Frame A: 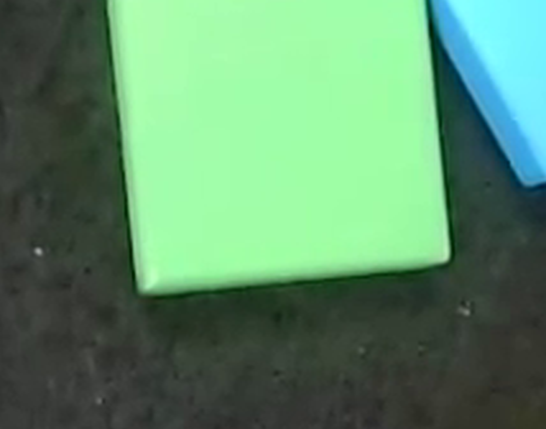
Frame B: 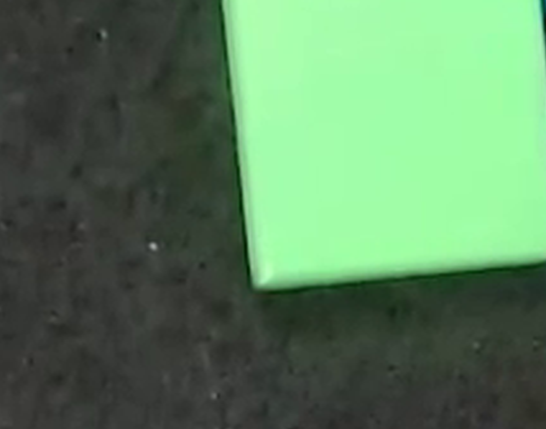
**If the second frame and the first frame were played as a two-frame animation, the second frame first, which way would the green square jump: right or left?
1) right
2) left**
2)

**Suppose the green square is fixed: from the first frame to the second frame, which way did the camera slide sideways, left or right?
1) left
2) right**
1)

